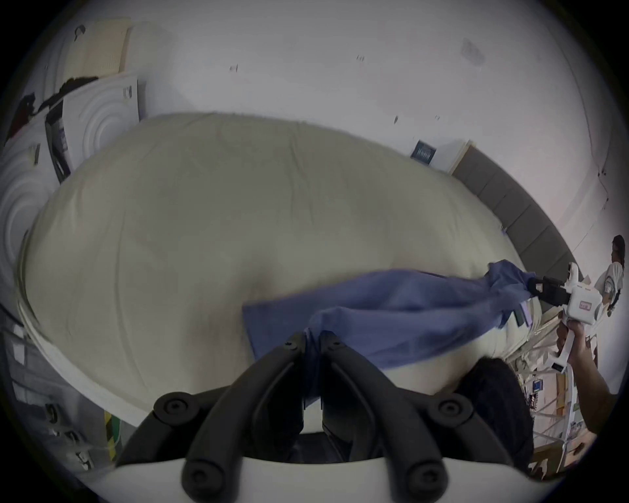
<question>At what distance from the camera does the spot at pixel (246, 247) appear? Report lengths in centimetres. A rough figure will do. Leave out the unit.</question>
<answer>24</answer>
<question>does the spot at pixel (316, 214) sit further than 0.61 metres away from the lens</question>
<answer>No</answer>
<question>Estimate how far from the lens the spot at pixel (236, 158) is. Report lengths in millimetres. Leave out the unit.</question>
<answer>370</answer>
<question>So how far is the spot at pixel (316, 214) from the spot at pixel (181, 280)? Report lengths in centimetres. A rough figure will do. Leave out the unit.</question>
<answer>23</answer>
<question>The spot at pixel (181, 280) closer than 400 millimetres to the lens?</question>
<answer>Yes</answer>
